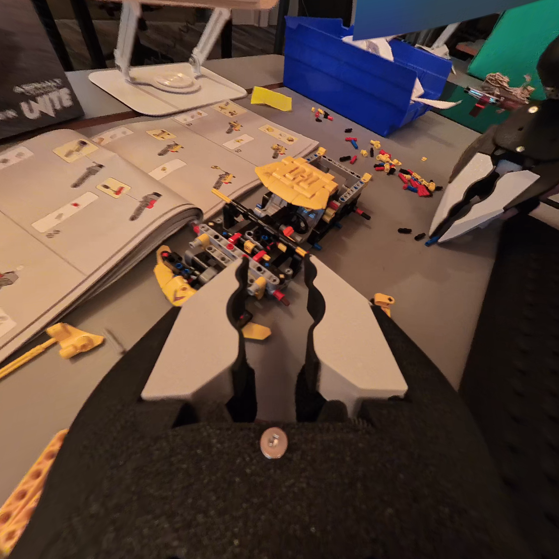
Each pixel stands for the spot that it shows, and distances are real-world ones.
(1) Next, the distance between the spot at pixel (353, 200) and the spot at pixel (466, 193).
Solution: 130 mm
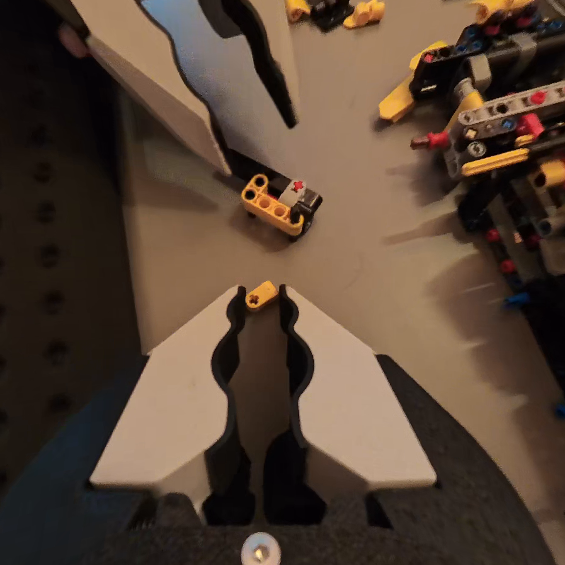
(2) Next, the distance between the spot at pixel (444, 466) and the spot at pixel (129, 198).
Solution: 175 mm
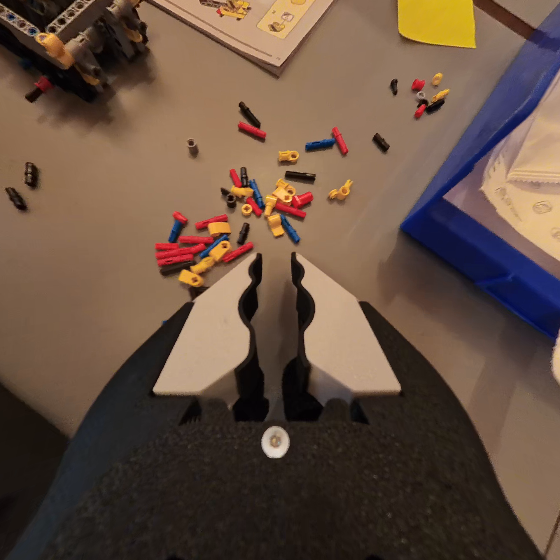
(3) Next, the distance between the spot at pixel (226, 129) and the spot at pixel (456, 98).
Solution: 210 mm
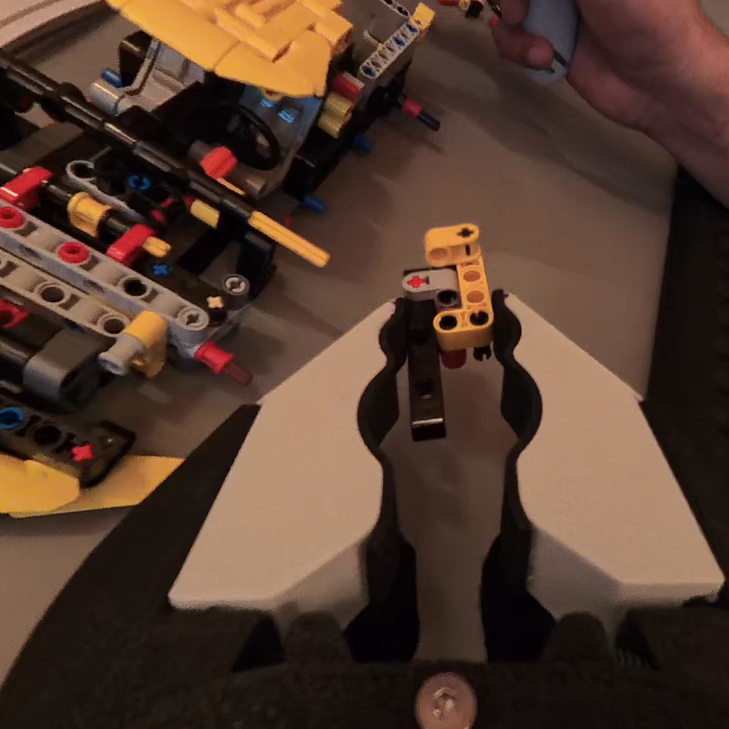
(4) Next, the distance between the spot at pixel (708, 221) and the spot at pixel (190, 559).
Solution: 329 mm
